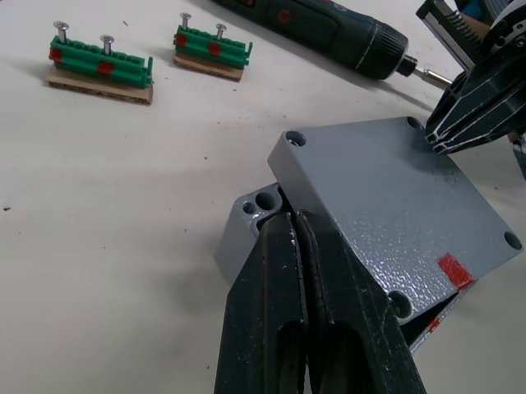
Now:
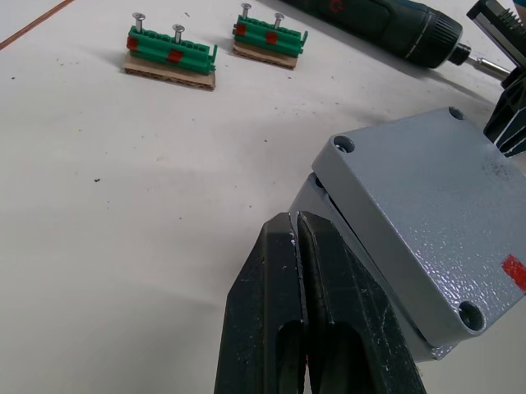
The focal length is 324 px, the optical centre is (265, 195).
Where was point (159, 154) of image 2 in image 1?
[84, 177]
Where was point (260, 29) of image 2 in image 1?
[201, 40]
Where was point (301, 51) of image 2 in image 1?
[246, 62]
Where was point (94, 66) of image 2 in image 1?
[11, 79]
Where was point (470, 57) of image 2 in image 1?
[417, 68]
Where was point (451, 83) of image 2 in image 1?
[401, 94]
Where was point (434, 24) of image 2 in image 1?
[380, 36]
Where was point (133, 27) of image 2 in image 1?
[56, 37]
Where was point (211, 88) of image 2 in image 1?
[148, 102]
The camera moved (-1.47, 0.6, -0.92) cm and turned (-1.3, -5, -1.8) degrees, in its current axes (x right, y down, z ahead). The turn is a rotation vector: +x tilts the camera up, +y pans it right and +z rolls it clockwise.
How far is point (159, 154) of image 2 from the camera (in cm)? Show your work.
Match in image 1: (84, 177)
Lens distortion: small
With the camera's turn undone = (84, 177) rotated by (1.3, 5, 1.8) degrees = (120, 166)
Disparity in x = 120 - 159 = -39 px
Pixels from centre = 120 - 265 = -145 px
Depth = (focal length * move right - pixels from centre * move ahead) / disparity = (324 * (-1.47) - (-145) * (-0.92)) / (-39) = (-476.28 - 133.4) / (-39) = -609.68 / (-39) = 15.6 cm
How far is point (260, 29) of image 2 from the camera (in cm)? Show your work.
Match in image 1: (201, 40)
Lens distortion: small
With the camera's turn undone = (201, 40) rotated by (1.3, 5, 1.8) degrees = (234, 31)
Disparity in x = 234 - 260 = -26 px
Pixels from centre = 234 - 265 = -31 px
Depth = (focal length * move right - pixels from centre * move ahead) / disparity = (324 * (-1.47) - (-31) * (-0.92)) / (-26) = (-476.28 - 28.52) / (-26) = -504.8 / (-26) = 19.4 cm
